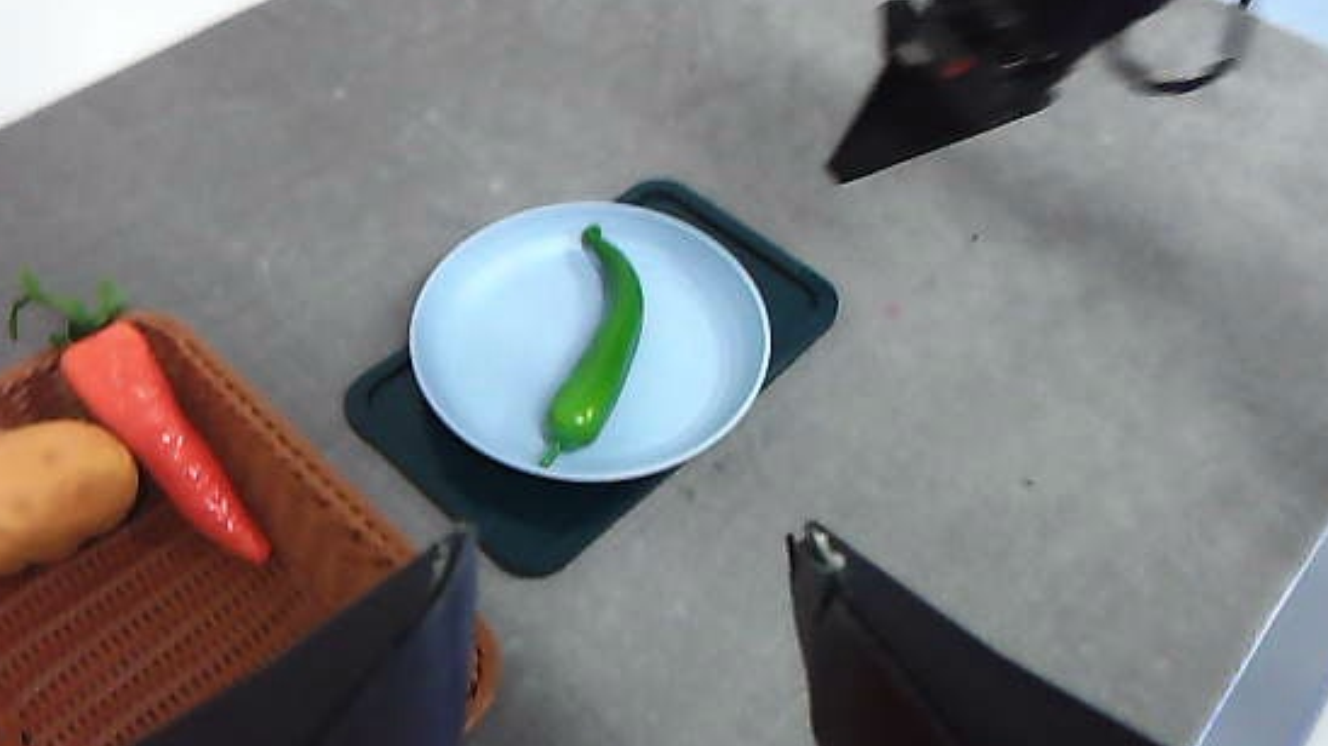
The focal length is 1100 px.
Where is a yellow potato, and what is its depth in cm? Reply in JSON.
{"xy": [47, 485], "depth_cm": 50.0}
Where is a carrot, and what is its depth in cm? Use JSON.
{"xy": [112, 369], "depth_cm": 53.1}
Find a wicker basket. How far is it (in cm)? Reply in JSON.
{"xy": [47, 667], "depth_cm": 49.9}
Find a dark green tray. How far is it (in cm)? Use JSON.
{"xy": [536, 521], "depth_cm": 56.5}
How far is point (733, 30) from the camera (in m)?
0.86
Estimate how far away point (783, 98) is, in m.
0.81
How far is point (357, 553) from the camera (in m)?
0.50
